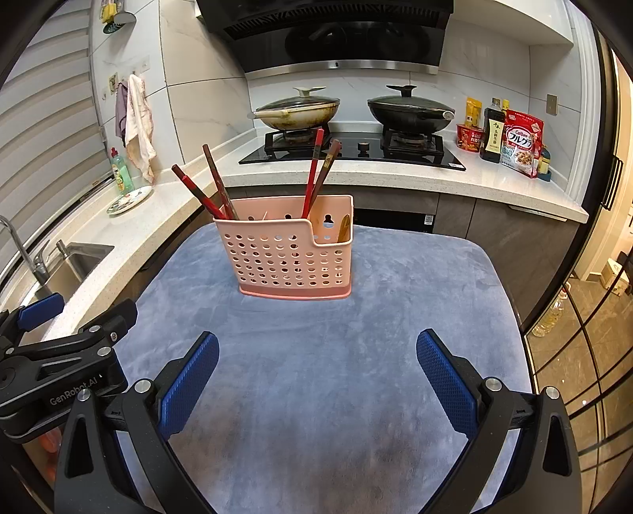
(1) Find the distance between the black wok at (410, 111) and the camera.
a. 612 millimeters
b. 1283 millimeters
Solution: a
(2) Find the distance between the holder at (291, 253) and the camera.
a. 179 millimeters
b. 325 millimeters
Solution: b
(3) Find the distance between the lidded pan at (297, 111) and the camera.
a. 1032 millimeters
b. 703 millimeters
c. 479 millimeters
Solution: b
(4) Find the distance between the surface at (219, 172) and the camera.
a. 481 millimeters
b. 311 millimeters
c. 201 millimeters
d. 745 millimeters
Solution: d
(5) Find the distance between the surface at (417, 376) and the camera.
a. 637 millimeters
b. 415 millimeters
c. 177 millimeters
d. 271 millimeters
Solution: d
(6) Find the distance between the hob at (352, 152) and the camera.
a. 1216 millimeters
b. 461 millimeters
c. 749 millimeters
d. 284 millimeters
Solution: c
